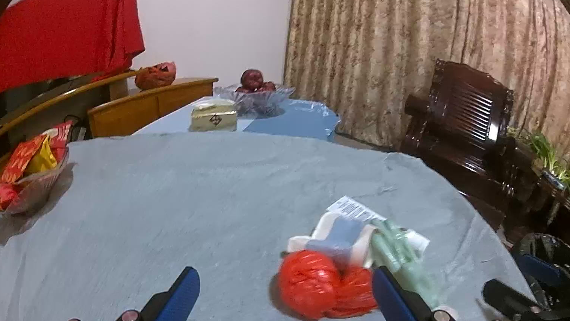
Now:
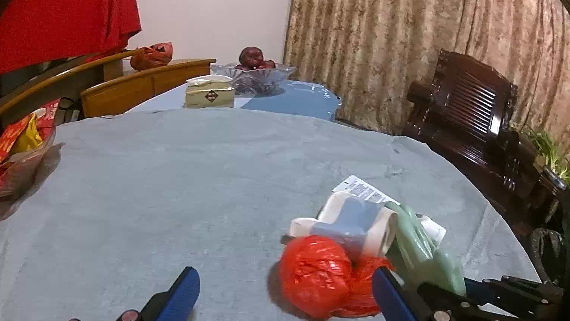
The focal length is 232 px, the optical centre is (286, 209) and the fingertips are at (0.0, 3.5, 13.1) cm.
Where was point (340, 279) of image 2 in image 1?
[328, 284]
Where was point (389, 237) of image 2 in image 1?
[370, 250]
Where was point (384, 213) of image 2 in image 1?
[367, 230]
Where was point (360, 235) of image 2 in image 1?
[347, 248]
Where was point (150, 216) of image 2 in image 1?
[164, 234]
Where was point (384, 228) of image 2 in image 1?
[367, 243]
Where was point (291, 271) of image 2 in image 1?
[288, 279]
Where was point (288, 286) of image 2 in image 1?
[285, 292]
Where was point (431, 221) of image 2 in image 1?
[416, 234]
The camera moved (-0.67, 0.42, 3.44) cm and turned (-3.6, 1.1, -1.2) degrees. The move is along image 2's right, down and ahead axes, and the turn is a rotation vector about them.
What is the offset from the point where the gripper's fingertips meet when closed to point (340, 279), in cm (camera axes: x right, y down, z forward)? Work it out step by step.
Same point in image 1: (328, 284)
Lens distortion: small
With the camera's turn undone = (328, 284) rotated by (3.6, -1.1, 1.2) degrees = (321, 269)
Shift in x = 321 − 340 = -19 px
Pixels from centre = 321 − 286 = 35 px
Depth = (focal length × move right − pixels from centre × move ahead) ÷ shift = (232 × (-0.67) − 35 × 3.44) ÷ (-19) = (-155.44 − 120.4) ÷ (-19) = -275.84 ÷ (-19) = 14.5 cm
Right of the camera ≈ 3.6 cm
Down from the camera ≈ 4.6 cm
From the fingertips = (right, down, depth) − fingertips = (3.6, 4.6, 14.5) − (0.0, 3.5, 13.1) = (3.6, 1.1, 1.4) cm
Between the fingers? maybe
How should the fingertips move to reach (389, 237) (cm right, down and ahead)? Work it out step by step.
Same point in image 1: (370, 250)
Lens distortion: too large to triangulate
Depth by eye ≈ 15.9 cm
Right of the camera ≈ 7.6 cm
Down from the camera ≈ 2.1 cm
From the fingertips = (right, down, depth) − fingertips = (7.6, 2.1, 15.9) − (0.0, 3.5, 13.1) = (7.6, -1.4, 2.8) cm
Between the fingers? no
